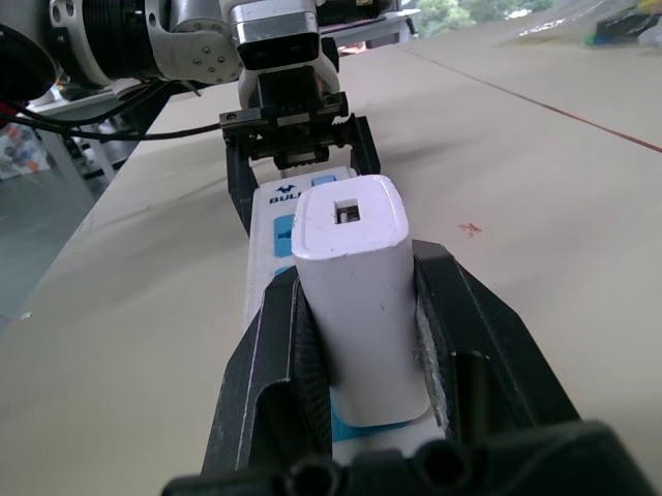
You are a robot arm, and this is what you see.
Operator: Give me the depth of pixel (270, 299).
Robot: 3.1 inches
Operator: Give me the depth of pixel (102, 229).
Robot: 11.6 inches
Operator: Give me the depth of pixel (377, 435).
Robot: 3.8 inches
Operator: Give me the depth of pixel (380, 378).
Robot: 3.3 inches
